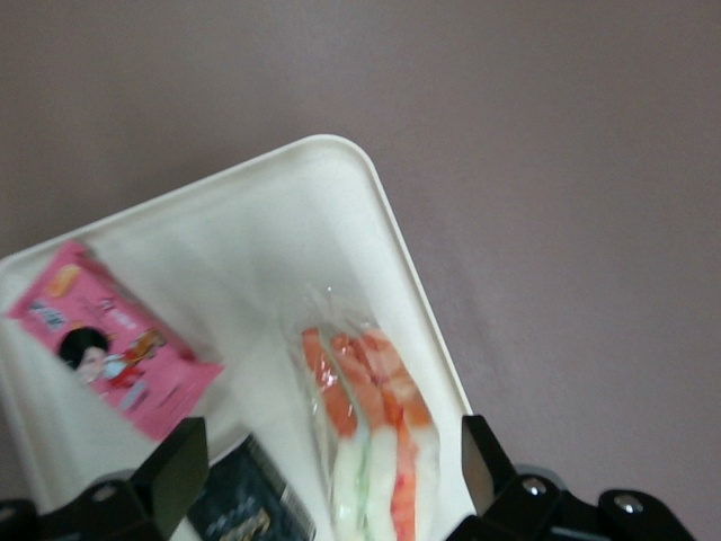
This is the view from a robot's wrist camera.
Q: So how far away from us is the spot at (x=170, y=46) in this picture?
A: 28.9 cm
Q: So how far away from us is the spot at (x=210, y=228) in this picture?
A: 28.2 cm
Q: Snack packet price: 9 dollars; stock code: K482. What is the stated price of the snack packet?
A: The stated price of the snack packet is 9 dollars.
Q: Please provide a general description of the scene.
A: A white tray with rounded corners rests on a plain greyish-brown surface. It holds a pink packet with a cartoon figure, a dark packet, and a clear-wrapped item coloured orange and white. Black gripper fingers are visible along the lower edge of the view.
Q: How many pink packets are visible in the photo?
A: There is one pink packet visible.
Q: distance camera the spot at (x=473, y=130)
A: 28.3 cm
Q: Work out how far the spot at (x=366, y=434) is from the camera's viewpoint.
A: 25.2 cm
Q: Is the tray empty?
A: No, the tray is not empty.
